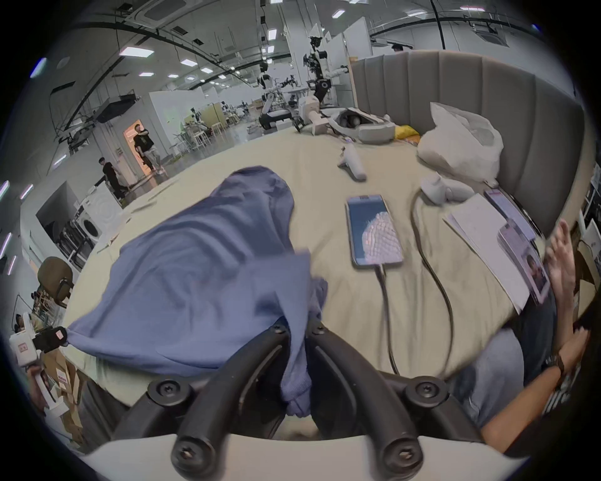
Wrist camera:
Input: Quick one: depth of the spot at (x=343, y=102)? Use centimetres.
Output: The spot at (x=343, y=102) sits about 302.7 cm away.
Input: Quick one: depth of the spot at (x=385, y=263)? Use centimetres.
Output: The spot at (x=385, y=263) sits about 22.1 cm away.
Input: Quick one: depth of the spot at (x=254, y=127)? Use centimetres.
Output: The spot at (x=254, y=127) sits about 396.1 cm away.
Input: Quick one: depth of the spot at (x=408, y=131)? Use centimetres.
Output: The spot at (x=408, y=131) sits about 49.1 cm away.
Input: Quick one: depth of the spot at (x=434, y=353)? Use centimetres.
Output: The spot at (x=434, y=353) sits about 13.2 cm away.
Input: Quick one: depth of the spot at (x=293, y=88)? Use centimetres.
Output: The spot at (x=293, y=88) sits about 274.5 cm away.
